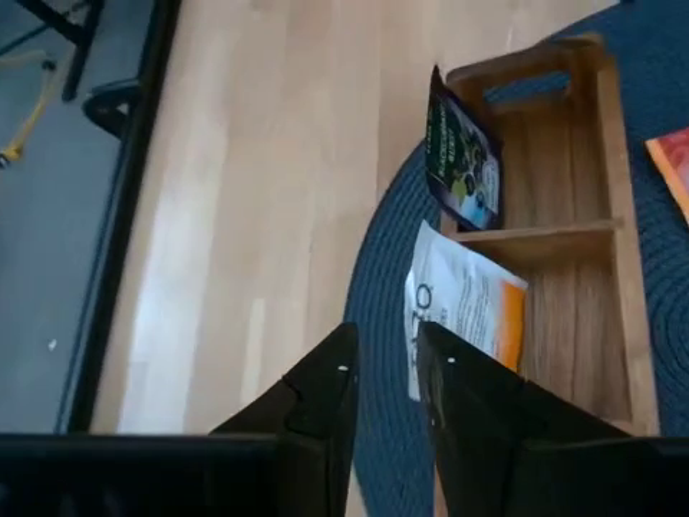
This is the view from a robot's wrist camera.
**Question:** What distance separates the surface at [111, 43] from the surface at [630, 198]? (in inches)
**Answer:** 105.5 inches.

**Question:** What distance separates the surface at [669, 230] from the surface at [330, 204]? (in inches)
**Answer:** 7.5 inches.

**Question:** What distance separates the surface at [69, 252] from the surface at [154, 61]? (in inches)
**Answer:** 67.0 inches.

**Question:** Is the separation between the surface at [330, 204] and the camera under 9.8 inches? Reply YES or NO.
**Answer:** NO.

